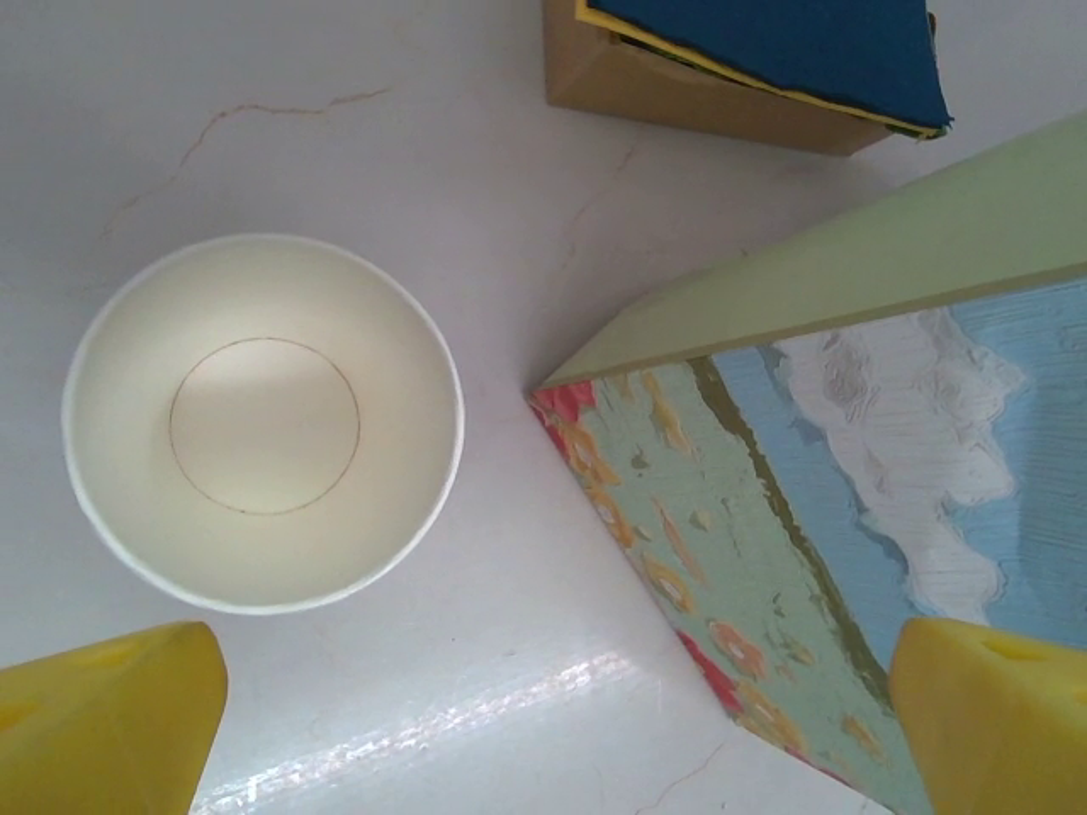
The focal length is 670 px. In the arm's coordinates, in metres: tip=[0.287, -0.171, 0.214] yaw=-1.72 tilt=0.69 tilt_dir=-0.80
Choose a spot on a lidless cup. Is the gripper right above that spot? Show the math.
Lidless cup: pixel (265, 420)
Spot straight below the gripper: (338, 530)
Gap right in the picture ≈ -0.031 m
Gap up in the picture ≈ 0.043 m
Picture right, in the arm's axes = (cos(yaw), sin(yaw)) = (cos(-1.72), sin(-1.72)) = (-0.149, -0.989)
Picture up, in the arm's axes = (-sin(yaw), cos(yaw)) = (0.989, -0.149)
Move = gap right × picture right + gap up × picture up = -0.031 × (-0.149, -0.989) + 0.043 × (0.989, -0.149) = (0.047, 0.024) m
New position = tip + move = (0.287, -0.171) + (0.047, 0.024) = (0.334, -0.147) m
Distance to move = √(0.047² + 0.024²) = 0.053 m
Lined up (within 0.02 m)? 0.053 ≥ 0.02, so no
